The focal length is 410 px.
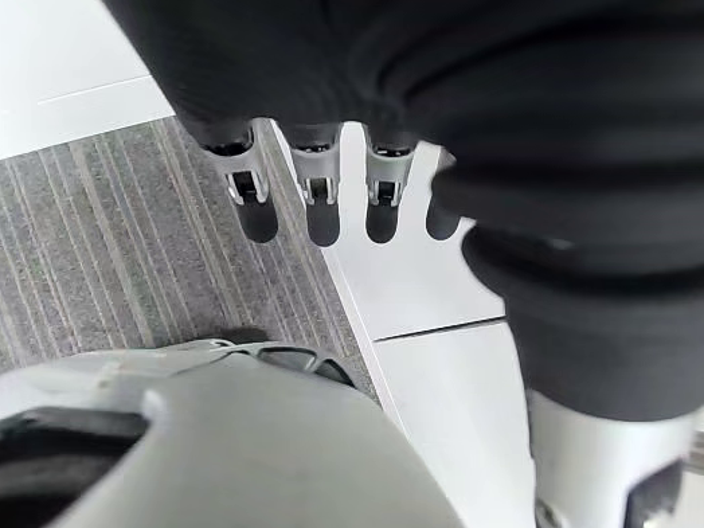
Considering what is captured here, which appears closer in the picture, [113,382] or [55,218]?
[113,382]

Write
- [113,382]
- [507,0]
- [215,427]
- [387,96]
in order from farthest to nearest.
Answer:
[113,382] → [215,427] → [387,96] → [507,0]

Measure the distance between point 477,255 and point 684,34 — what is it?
3.8 cm

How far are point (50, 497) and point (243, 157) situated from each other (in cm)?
15.8

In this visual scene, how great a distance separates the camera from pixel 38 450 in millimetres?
192

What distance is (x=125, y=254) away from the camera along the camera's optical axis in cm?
59.6

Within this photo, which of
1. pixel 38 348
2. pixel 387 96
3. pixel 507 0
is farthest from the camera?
pixel 38 348

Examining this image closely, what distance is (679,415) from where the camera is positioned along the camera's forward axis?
0.06m

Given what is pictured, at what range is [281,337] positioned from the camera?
60.8 cm

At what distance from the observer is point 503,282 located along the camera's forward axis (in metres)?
0.06

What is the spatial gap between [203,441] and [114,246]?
1.874 ft

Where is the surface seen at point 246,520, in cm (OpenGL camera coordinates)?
(-2.8, -6.8, -11.0)

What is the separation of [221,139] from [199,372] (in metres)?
0.08

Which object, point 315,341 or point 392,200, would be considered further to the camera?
point 315,341

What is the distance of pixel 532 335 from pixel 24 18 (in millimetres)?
500

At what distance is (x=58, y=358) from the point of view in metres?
0.57

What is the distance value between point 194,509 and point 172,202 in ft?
1.86

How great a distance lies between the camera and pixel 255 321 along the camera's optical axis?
0.61 meters

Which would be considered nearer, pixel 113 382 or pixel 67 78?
pixel 113 382

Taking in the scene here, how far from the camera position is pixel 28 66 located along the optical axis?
0.44 meters

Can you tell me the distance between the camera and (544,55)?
0.04m

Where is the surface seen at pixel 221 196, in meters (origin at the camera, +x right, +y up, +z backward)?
(-0.189, 0.098, -0.622)

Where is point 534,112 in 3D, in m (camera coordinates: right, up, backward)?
(0.022, 0.018, -0.047)
